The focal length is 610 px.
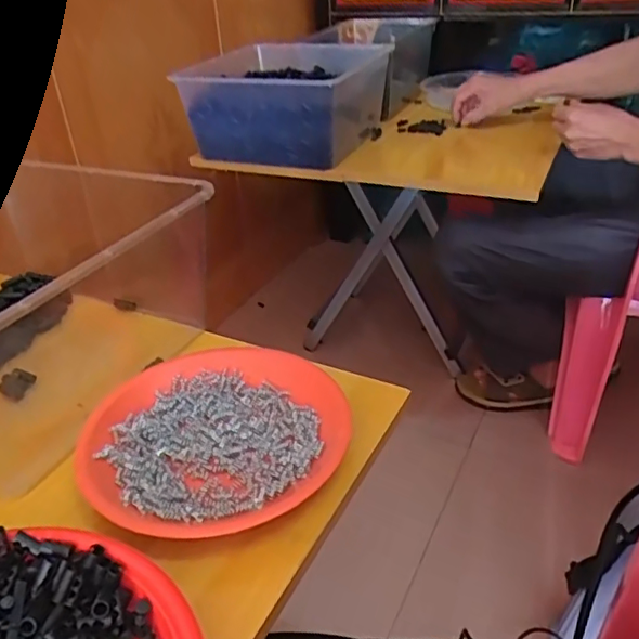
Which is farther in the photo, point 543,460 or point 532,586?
point 543,460

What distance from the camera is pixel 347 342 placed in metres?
1.460

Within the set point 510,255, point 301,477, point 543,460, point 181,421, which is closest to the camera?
point 301,477

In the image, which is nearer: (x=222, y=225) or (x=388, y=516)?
(x=388, y=516)

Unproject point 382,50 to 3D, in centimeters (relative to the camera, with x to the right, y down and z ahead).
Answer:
(11.2, -47.7, 108.3)

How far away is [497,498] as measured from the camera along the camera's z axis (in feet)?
3.526

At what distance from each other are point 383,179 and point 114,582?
0.760m

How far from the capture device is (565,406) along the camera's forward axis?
114.1 cm

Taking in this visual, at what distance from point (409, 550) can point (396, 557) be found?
0.079ft

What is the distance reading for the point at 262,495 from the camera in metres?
0.419

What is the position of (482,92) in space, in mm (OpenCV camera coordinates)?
(312, -434, 1169)

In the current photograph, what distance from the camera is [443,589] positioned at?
3.088ft

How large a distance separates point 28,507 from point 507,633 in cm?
73.2

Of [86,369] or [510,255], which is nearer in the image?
[86,369]

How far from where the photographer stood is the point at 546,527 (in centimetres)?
102.5

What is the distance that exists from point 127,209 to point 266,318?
58.4cm

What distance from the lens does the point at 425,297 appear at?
1.250m

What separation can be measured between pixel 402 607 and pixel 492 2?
1.259 meters

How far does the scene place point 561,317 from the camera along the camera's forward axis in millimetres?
1040

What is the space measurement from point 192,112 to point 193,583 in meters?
0.808

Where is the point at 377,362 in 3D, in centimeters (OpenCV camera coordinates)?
(13.7, 10.1, 145.0)

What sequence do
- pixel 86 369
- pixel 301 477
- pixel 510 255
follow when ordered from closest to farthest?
pixel 301 477 < pixel 86 369 < pixel 510 255

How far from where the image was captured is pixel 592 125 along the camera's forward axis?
2.905ft
